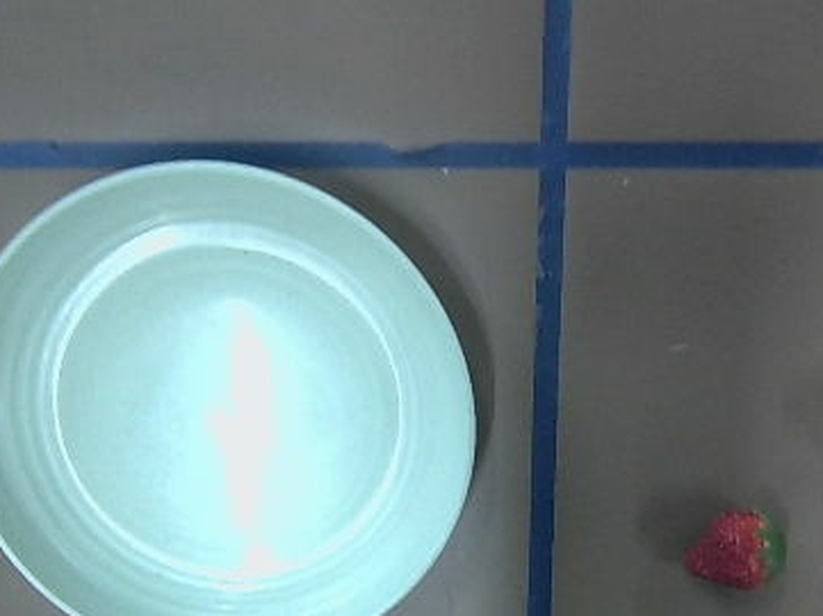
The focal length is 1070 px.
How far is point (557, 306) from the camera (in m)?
0.416
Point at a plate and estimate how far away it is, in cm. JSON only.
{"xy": [213, 409], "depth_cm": 42.5}
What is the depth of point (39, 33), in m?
0.393
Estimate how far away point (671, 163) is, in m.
0.400
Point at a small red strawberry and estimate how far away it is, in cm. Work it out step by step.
Pixel: (742, 553)
Endpoints: (716, 582), (769, 519)
Size in the image = √((769 - 716)² + (582 - 519)²) = 82 px
Real size ≈ 3.2 cm
Distance = focal length · real size / size in the image = 1070 · 3.2 / 82 = 41.8 cm
